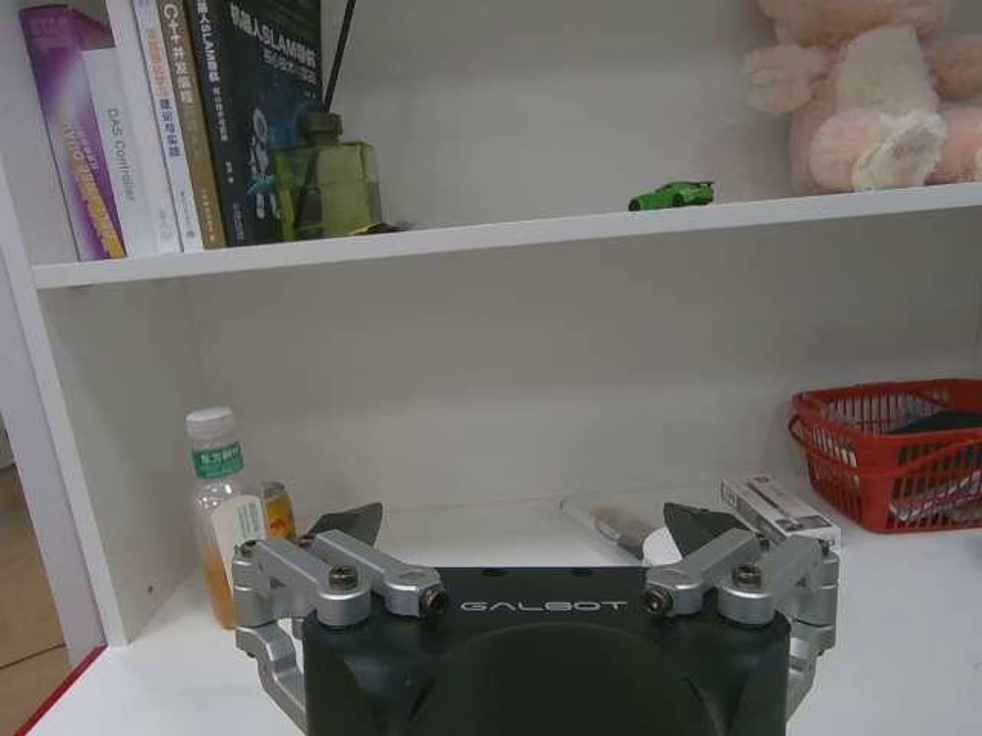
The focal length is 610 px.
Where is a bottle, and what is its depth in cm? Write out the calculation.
Position in the image: (230, 517)
Opposite edges: (193, 522), (263, 511)
Apparent size = sqrt((263 - 193)**2 + (522 - 511)**2) = 71 px
True size ~ 6.1 cm
Distance = focal length * true size / apparent size = 610 * 6.1 / 71 = 52.4 cm
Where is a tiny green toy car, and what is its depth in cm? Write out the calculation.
Position in the image: (680, 192)
Opposite edges: (631, 199), (712, 191)
Apparent size = sqrt((712 - 631)**2 + (199 - 191)**2) = 81 px
True size ~ 7.4 cm
Distance = focal length * true size / apparent size = 610 * 7.4 / 81 = 55.7 cm
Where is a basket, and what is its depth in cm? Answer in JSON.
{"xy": [898, 483], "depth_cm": 60.1}
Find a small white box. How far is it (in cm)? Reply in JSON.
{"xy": [778, 514], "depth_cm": 64.1}
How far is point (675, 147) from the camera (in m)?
0.685
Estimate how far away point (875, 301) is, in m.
0.729
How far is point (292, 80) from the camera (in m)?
0.602
